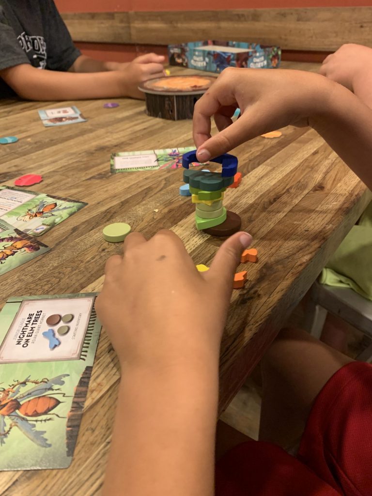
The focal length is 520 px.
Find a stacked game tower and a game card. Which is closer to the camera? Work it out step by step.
Stacked game tower: at (211, 194), depth ≈ 42.7 cm
Game card: at (149, 160), depth ≈ 57.7 cm
Comparison: 42.7 < 57.7
Closer: stacked game tower
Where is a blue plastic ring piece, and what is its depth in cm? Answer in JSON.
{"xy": [221, 160], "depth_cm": 45.5}
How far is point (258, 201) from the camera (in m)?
0.487
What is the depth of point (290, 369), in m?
0.505
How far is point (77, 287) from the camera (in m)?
0.395
